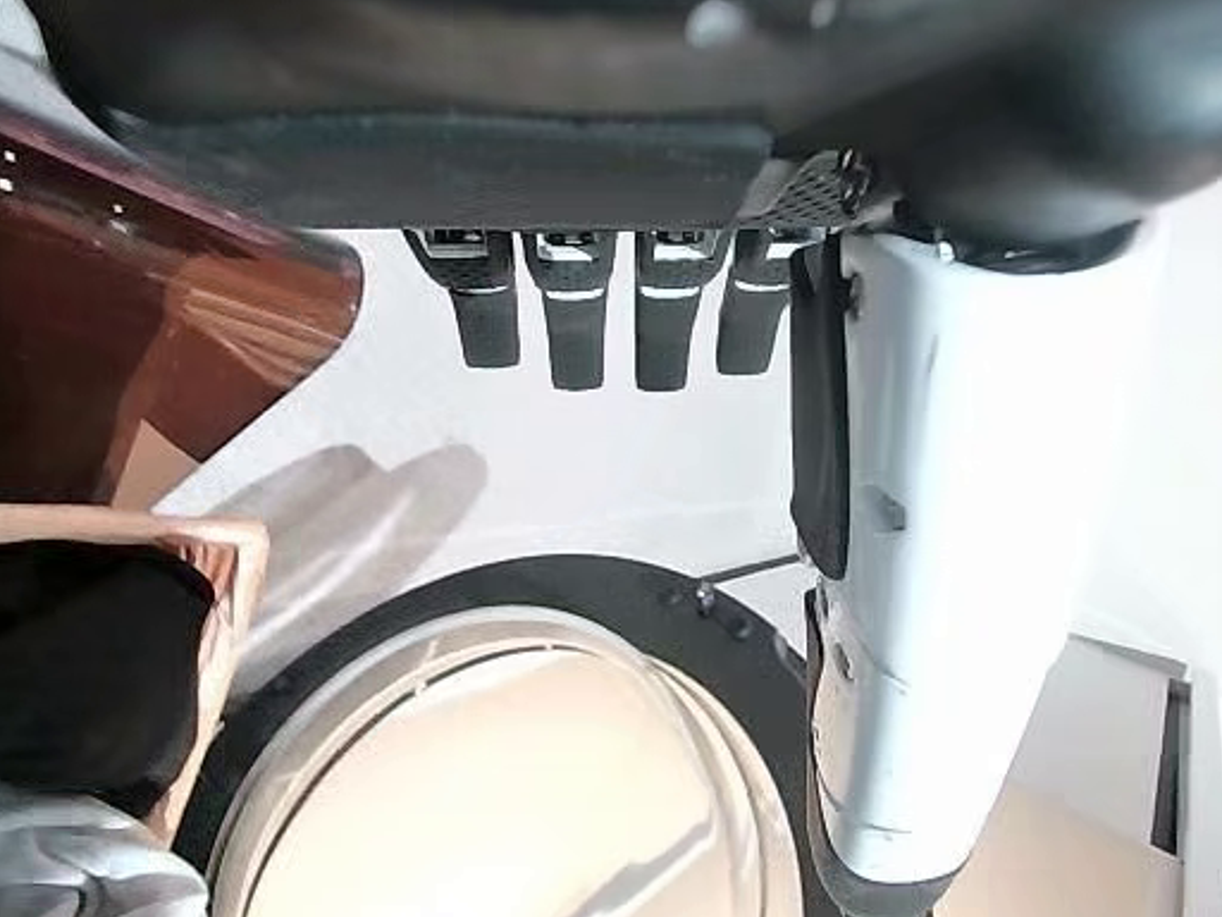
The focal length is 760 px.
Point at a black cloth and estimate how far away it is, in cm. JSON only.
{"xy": [36, 662], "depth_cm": 21.8}
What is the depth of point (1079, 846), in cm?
72.8
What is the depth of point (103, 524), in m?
0.236
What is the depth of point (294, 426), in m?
0.684
